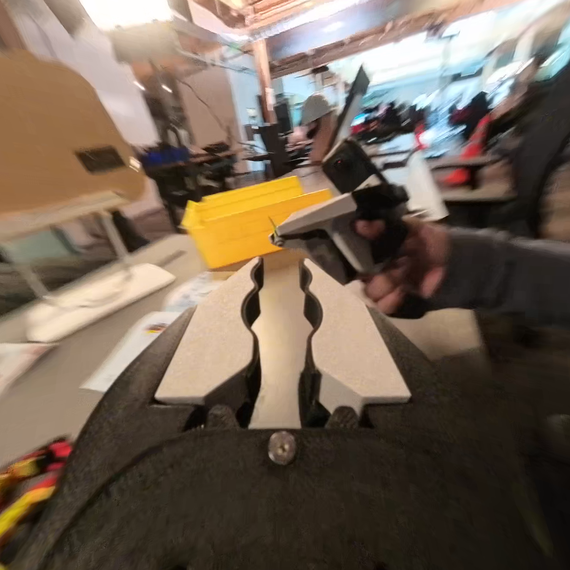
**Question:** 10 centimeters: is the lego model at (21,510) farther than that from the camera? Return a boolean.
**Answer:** True

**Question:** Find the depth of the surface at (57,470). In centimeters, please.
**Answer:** 17.9 centimeters

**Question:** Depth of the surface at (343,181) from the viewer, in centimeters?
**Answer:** 26.8 centimeters

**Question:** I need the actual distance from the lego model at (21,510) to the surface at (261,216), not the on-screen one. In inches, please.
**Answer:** 17.0 inches

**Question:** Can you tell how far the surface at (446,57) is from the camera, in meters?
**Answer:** 4.475 meters

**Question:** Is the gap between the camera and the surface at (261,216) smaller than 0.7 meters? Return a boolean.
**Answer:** True

